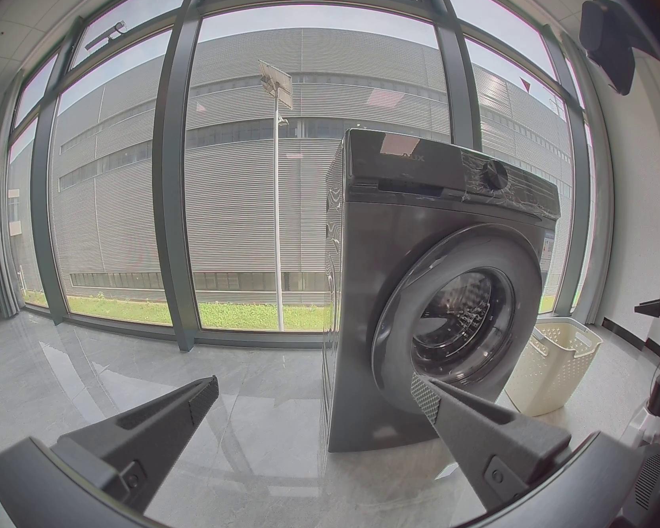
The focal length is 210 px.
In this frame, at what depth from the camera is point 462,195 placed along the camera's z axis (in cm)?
33.1

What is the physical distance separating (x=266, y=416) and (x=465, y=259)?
30.95 inches

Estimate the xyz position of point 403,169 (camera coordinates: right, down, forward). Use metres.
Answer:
(0.120, -0.153, 0.312)

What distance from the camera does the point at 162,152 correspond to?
67.3 cm

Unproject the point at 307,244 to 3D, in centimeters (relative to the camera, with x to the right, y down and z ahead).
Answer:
(-10.8, -9.5, 99.8)

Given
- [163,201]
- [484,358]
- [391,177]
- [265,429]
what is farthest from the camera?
[163,201]

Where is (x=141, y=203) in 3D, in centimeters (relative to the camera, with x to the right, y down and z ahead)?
(-101.2, -35.0, 82.6)

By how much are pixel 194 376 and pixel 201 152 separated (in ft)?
3.575

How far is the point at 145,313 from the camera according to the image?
0.977 meters

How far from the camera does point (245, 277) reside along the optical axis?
3.294ft

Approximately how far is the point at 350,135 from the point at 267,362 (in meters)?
0.984

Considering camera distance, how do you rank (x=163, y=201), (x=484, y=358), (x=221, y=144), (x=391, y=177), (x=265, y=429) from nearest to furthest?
(x=391, y=177) → (x=484, y=358) → (x=265, y=429) → (x=163, y=201) → (x=221, y=144)

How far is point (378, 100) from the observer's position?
34.11 inches

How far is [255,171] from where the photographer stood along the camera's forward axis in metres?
0.896

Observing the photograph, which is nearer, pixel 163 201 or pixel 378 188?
pixel 378 188

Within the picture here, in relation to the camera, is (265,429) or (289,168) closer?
(265,429)

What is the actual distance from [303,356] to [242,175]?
3.120ft

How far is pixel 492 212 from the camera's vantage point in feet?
1.142

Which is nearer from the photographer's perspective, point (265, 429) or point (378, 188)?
point (378, 188)

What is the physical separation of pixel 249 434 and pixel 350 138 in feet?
2.819

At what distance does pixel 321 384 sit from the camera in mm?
798

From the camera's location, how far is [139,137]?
28.88 inches

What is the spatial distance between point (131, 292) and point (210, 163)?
94.5 centimetres
